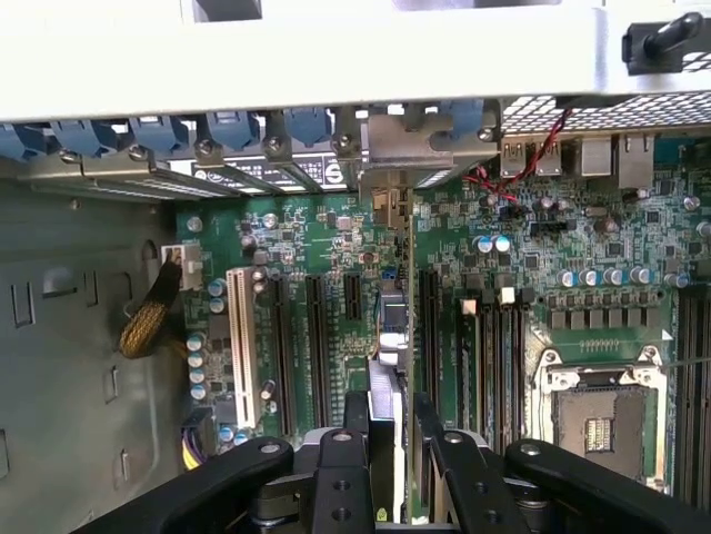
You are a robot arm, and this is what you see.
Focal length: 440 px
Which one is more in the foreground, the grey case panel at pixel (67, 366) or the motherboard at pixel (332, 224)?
grey case panel
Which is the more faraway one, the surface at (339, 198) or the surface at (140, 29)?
surface at (339, 198)
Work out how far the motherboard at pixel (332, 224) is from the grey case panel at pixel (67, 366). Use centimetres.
13.5
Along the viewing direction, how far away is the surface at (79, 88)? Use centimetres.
8.4
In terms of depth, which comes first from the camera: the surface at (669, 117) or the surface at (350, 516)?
surface at (350, 516)
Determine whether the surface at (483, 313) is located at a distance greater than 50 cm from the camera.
no
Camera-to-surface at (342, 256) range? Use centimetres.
23.8
